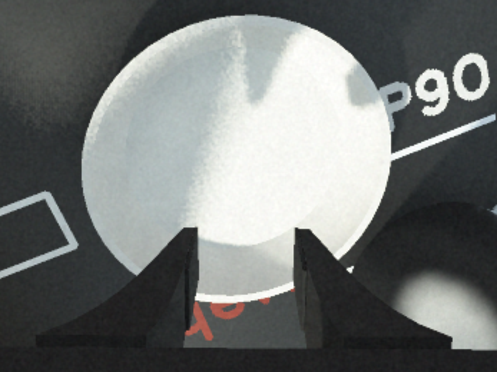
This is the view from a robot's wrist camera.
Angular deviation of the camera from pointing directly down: 28 deg
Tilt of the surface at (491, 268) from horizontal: 86 deg
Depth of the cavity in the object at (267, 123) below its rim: 0.014 m
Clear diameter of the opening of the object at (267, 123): 0.087 m
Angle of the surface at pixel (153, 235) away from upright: 40 deg
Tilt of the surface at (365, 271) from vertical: 7 deg
